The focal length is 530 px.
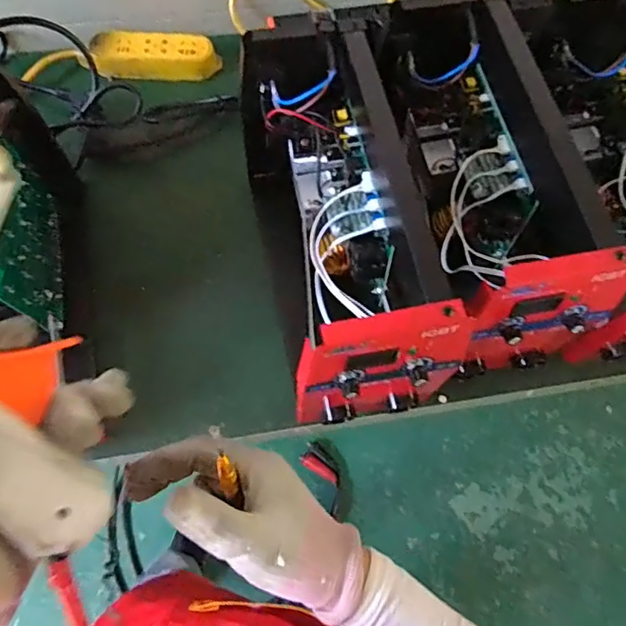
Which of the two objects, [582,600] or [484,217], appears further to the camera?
[582,600]

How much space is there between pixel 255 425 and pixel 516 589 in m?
1.106

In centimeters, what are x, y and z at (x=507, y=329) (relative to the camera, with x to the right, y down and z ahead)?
(17.6, 1.5, 48.1)

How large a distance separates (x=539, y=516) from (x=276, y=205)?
1.135 meters

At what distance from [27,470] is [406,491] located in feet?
4.455

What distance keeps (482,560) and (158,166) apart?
1174mm

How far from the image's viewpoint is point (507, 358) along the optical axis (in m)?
0.603

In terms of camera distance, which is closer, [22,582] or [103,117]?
[22,582]

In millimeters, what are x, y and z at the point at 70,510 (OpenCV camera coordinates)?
(-119, 97, 262)

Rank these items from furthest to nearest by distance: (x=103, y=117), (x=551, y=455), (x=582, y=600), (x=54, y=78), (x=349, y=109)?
(x=551, y=455) > (x=582, y=600) > (x=54, y=78) > (x=103, y=117) > (x=349, y=109)

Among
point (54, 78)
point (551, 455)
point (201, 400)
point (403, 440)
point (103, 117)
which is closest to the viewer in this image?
point (201, 400)

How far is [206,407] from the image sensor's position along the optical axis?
63.3cm

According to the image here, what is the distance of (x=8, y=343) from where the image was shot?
25.2 cm

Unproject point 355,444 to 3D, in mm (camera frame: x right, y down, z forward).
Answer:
(144, 439, 1779)

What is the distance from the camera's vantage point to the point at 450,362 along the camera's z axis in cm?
48.0

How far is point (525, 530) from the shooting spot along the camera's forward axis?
135.9cm

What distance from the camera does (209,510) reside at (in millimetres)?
285

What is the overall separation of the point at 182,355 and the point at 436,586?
3.400ft

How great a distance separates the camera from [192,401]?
2.113 ft

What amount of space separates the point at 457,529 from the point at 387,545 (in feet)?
0.605

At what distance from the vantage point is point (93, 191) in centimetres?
73.1

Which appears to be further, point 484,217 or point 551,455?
point 551,455

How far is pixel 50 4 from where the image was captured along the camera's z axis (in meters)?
0.823
